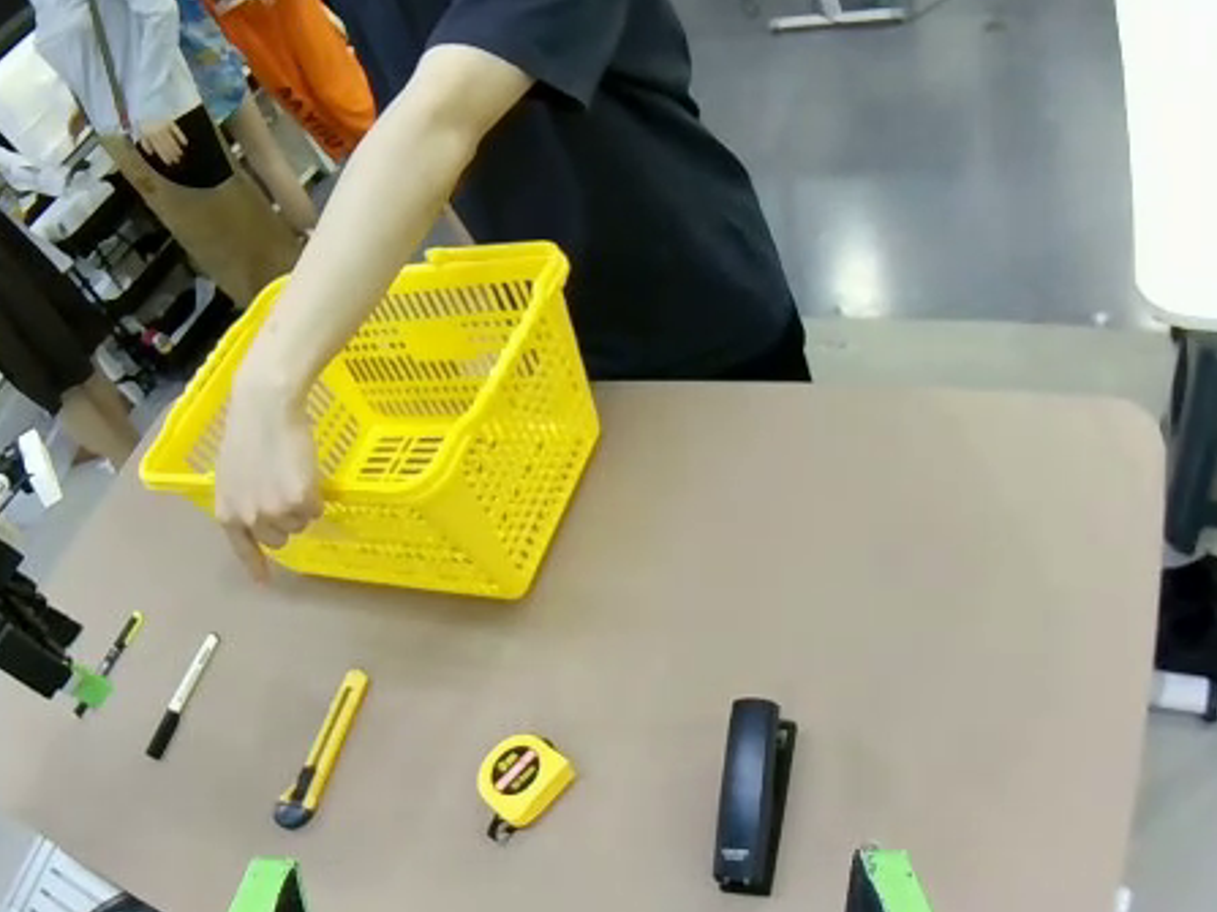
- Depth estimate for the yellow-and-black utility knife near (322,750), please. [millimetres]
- Estimated at 781 mm.
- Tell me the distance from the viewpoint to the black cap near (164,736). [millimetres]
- The camera is 875 mm from the black cap near (164,736).
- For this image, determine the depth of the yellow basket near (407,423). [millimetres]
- Roughly 993 mm from the viewpoint.
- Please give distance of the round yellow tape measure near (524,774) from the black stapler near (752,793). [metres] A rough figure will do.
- The distance is about 0.17 m.
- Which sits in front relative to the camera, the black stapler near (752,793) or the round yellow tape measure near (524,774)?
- The black stapler, it seems.
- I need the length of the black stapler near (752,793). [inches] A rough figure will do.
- 5 in or so.
